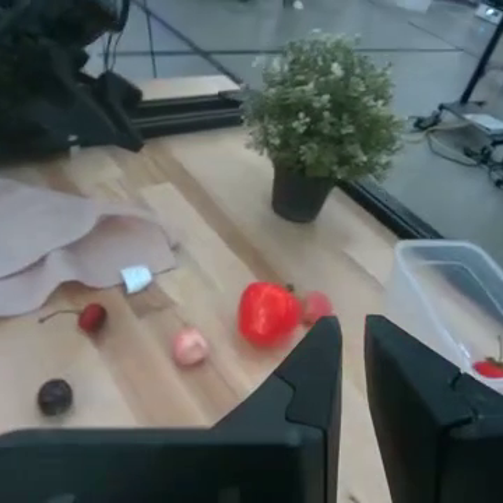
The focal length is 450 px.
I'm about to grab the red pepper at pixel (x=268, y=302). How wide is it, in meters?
About 0.055 meters, judging by the image.
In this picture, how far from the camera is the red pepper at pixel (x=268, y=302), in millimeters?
Around 405 millimeters.
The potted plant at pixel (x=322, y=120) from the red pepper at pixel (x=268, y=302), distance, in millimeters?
Just about 187 millimeters.
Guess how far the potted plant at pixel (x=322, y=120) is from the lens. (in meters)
Maybe 0.449 meters.
